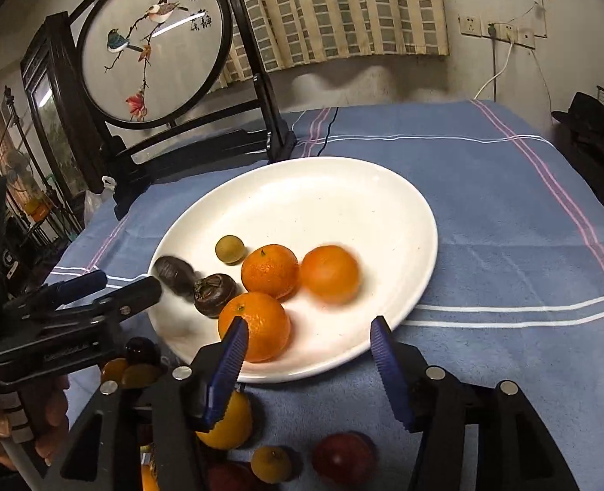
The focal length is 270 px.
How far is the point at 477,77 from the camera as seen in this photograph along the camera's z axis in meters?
0.682

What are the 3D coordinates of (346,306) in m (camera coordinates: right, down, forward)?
(0.032, 0.043, 0.183)

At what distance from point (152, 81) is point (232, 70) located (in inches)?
22.83

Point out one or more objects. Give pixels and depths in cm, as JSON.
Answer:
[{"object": "white plate", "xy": [352, 203], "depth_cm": 26.2}, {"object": "small greenish-brown longan", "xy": [229, 249], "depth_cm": 23.0}, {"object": "blue striped tablecloth", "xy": [502, 220], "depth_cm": 20.3}]

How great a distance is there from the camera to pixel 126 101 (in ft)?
1.078

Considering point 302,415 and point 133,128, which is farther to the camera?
point 133,128

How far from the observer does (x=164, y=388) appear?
6.4 cm

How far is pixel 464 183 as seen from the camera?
0.840 ft

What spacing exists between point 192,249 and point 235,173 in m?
0.190

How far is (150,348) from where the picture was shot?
180 mm

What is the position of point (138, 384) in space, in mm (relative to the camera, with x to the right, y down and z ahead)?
(-115, 94, 139)

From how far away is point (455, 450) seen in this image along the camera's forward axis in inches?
1.58

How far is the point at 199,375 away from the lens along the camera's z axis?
7.4 cm

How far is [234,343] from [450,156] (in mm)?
344

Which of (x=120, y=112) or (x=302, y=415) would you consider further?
(x=120, y=112)

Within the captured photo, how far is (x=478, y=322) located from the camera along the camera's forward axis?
0.147 meters

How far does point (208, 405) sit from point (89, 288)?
199 millimetres
